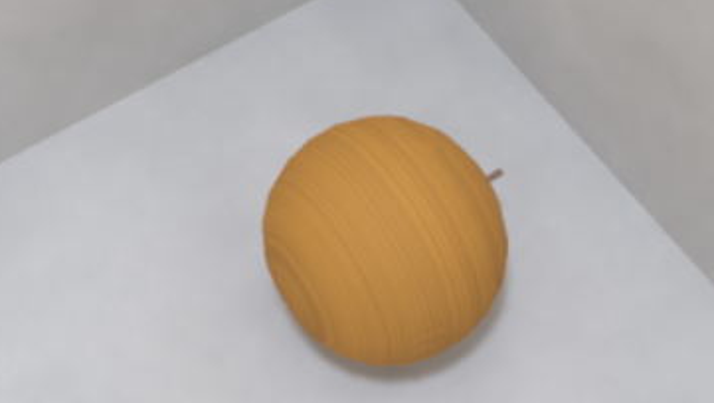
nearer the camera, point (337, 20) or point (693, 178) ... point (693, 178)
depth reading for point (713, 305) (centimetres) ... 50
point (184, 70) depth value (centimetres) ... 55
